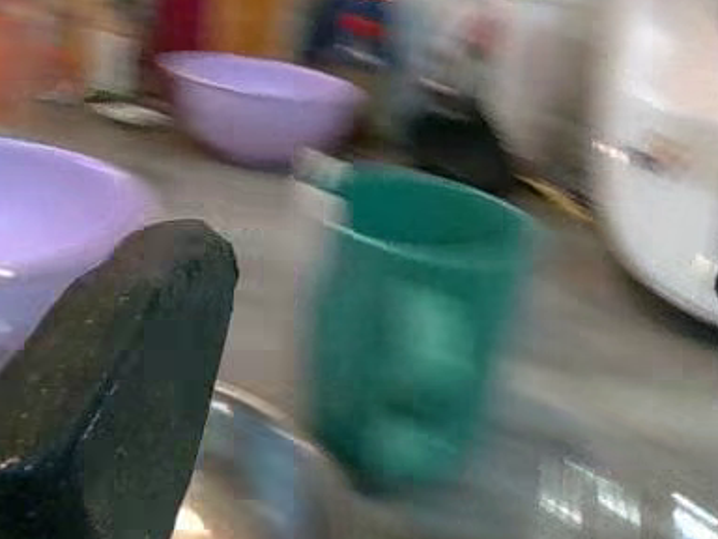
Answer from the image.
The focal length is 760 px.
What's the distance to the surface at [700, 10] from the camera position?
0.446 m
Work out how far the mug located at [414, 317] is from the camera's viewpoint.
0.229 m
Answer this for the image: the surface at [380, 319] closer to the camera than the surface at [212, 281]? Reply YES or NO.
NO
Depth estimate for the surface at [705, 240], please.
0.395 m
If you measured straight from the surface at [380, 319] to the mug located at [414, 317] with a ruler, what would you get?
0.010 m
